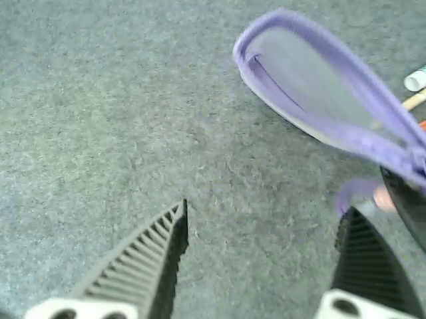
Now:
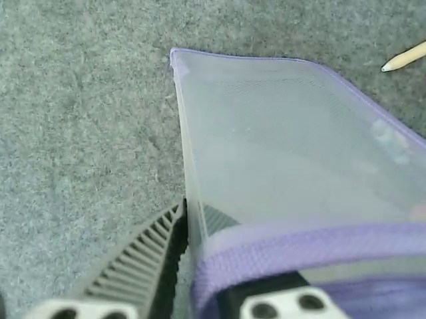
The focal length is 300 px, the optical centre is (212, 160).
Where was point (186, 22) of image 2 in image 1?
[210, 114]
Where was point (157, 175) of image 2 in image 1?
[196, 232]
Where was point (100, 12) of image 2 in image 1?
[147, 114]
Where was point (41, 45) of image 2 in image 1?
[106, 141]
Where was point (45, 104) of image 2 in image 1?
[108, 183]
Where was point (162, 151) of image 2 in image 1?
[199, 212]
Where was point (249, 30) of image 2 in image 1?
[258, 113]
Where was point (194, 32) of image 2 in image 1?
[216, 120]
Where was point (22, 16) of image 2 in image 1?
[92, 122]
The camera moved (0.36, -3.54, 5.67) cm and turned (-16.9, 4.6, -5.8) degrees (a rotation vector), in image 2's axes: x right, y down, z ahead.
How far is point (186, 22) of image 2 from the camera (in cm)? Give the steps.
Same point in image 1: (210, 114)
Lens distortion: small
Without the rotation = (210, 114) rotated by (16.9, -4.6, 5.8) degrees = (194, 15)
Shift in x = 194 - 186 = 8 px, too small to triangulate
Depth by eye ~ 25.9 cm
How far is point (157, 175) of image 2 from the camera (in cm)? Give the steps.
Same point in image 1: (196, 232)
Lens distortion: small
Without the rotation = (196, 232) rotated by (16.9, -4.6, 5.8) degrees = (170, 139)
Shift in y = 139 - 175 = -36 px
Pixels from centre = 139 - 160 = -21 px
Depth = (focal length * move down - pixels from centre * move ahead) / shift = (300 * (-3.54) - (-21) * 5.67) / (-36) = (-1062 - (-119.07)) / (-36) = -942.93 / (-36) = 26.2 cm
